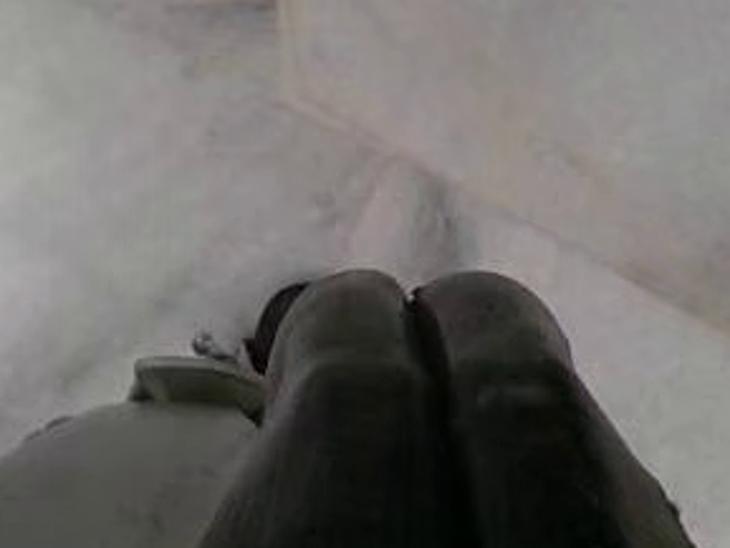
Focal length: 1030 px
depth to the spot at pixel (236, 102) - 63.7 centimetres
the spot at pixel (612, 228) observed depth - 62.6 centimetres
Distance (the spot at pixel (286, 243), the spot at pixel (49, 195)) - 15.7 centimetres
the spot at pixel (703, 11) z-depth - 61.3 centimetres
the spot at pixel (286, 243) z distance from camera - 64.2 centimetres
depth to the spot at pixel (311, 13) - 63.0 centimetres
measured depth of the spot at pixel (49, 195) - 65.2 centimetres
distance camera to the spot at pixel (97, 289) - 65.4 centimetres
